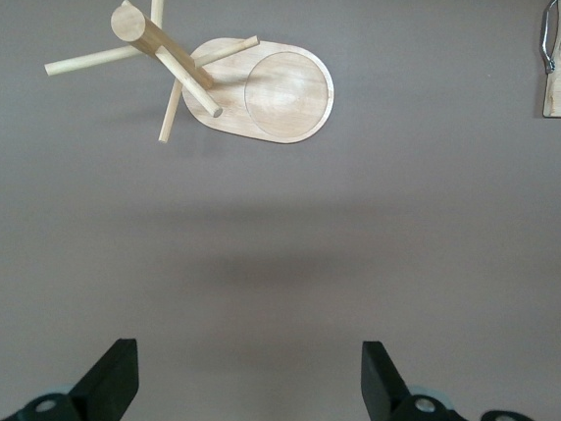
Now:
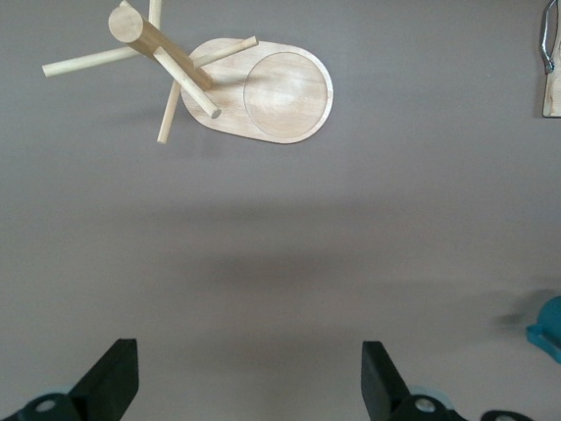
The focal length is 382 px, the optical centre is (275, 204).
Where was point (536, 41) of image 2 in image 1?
[537, 42]
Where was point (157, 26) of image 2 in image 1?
[159, 25]
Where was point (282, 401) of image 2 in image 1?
[283, 401]
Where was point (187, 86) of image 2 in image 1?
[189, 85]
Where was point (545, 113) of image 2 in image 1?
[546, 113]
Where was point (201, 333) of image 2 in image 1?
[202, 332]
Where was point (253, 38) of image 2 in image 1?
[254, 38]
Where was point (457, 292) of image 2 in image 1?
[457, 292]
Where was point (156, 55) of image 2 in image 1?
[158, 54]
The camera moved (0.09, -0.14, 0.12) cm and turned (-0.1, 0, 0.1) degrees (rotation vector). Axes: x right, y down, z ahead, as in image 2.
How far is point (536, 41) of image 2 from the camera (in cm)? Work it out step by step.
In image 1: (537, 42)
Lens distortion: small
With the camera's turn undone = (537, 42) rotated by (0.1, 0, -0.1) degrees = (537, 41)
Shift in x = 537 - 536 = 1 px, too small to triangulate
Depth by eye ≈ 53.6 cm
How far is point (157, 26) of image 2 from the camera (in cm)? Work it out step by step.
In image 1: (159, 25)
Lens distortion: small
With the camera's turn undone = (159, 25) rotated by (0.1, 0, -0.1) degrees = (159, 24)
Shift in x = 159 - 157 = 2 px, too small to triangulate
Depth by eye ≈ 31.1 cm
